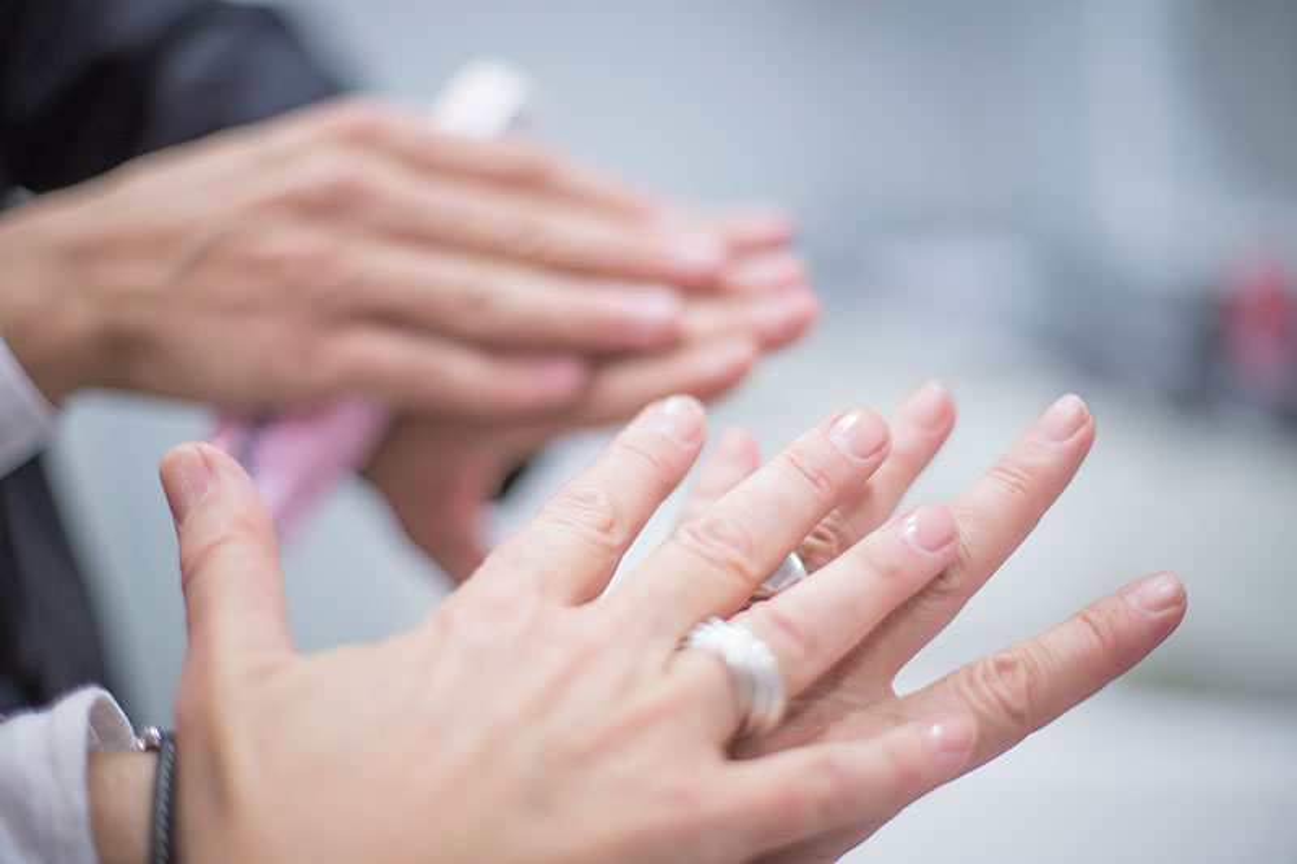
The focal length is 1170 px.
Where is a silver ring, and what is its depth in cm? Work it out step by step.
Pixel: (744, 671)
Opposite edges: (712, 618), (777, 725)
Apparent size = √((777 − 712)² + (725 − 618)²) = 125 px
True size ≈ 2.2 cm
Depth = focal length × true size ÷ apparent size = 1170 × 2.2 ÷ 125 = 20.6 cm
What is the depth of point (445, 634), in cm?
20.3
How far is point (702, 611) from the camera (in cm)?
21.2
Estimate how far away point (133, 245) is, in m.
0.30
